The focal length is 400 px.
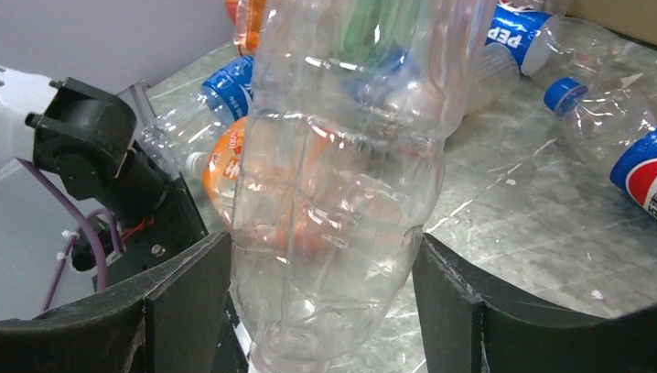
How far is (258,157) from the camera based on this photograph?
0.405 ft

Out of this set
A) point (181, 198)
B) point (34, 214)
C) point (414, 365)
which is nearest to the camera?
point (414, 365)

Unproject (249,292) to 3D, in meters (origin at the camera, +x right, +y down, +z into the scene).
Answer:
(-0.026, 0.035, 0.130)

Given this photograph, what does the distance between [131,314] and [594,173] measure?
36.0 centimetres

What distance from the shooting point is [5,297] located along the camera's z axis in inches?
17.75

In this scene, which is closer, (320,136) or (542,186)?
(320,136)

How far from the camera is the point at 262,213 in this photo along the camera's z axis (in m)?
0.127

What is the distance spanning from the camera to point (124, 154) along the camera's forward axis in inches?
15.08

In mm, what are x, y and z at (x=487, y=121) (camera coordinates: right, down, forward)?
(158, -65, 391)

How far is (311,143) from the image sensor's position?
0.114m

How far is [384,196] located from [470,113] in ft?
1.068

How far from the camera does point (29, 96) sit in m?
0.334

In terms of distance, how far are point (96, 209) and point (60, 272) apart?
0.080 m

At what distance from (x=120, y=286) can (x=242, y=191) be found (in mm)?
46

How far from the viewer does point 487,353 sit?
7.0 centimetres

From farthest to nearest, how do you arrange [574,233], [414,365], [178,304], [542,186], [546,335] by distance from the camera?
[542,186]
[574,233]
[414,365]
[178,304]
[546,335]

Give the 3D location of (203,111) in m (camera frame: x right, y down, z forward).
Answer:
(-0.149, -0.089, 0.478)

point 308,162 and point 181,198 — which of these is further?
point 181,198

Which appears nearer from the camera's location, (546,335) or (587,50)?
(546,335)

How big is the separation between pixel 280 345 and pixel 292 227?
1.58 inches

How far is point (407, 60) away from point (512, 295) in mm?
64

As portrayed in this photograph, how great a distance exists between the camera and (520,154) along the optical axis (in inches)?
14.02

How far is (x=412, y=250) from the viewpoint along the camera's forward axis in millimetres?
124
